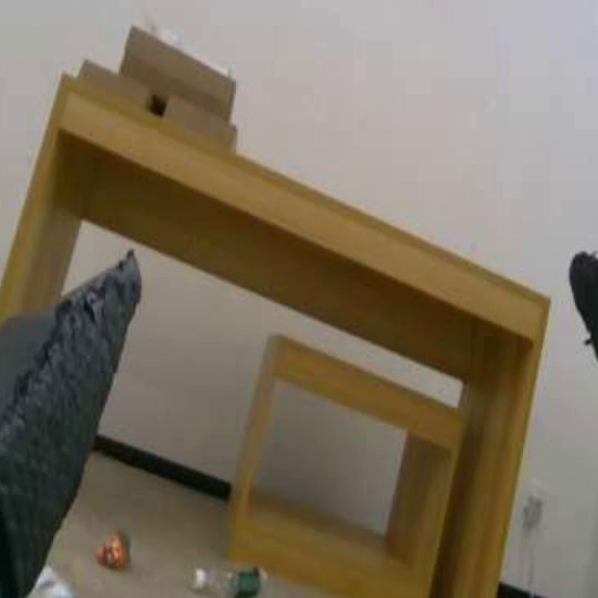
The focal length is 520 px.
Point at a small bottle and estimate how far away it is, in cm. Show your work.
Location: (228, 585)
Opposite edges: (191, 585), (263, 584)
Size in the image = sqrt((263 - 191)^2 + (585 - 584)^2) = 72 px
Physical size ≈ 15.9 cm
Distance = focal length * physical size / size in the image = 520 * 15.9 / 72 = 114.8 cm
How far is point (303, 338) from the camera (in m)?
1.905
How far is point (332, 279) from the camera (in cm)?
161.9
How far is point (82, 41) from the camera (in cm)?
180.3
